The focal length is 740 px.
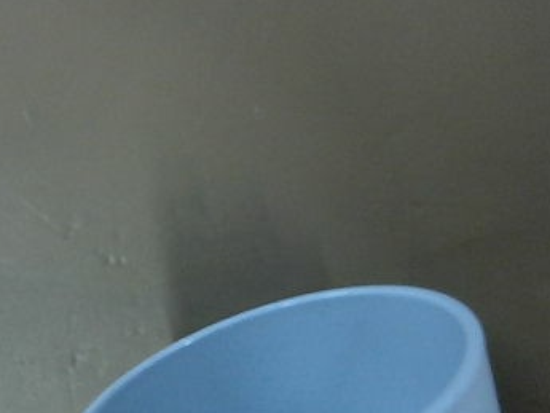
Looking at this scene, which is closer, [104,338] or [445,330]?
[445,330]

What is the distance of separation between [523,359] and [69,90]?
0.410 ft

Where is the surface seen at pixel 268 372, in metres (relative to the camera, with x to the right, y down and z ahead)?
(-0.001, 0.038, 0.166)

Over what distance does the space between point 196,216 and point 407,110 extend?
0.177 ft

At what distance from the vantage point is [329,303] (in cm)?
16.6

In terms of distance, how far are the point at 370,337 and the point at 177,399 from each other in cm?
4.5

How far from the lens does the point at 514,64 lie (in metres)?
0.172

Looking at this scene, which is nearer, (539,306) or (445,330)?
(445,330)

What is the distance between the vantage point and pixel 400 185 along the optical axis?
17.4 cm

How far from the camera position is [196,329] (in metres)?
0.175

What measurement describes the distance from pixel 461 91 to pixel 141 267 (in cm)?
8.4

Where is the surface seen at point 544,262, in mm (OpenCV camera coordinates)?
(64, 13, 178)

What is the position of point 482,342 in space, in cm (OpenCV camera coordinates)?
(4.0, 2.6, 14.4)

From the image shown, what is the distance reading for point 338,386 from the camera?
0.163 m

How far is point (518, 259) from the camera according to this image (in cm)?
17.7

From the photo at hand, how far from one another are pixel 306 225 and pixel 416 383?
44mm

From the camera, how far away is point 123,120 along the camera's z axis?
0.169 m

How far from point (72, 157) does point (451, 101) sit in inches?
3.45

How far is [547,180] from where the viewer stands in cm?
17.6

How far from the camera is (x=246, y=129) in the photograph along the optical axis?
0.170 m
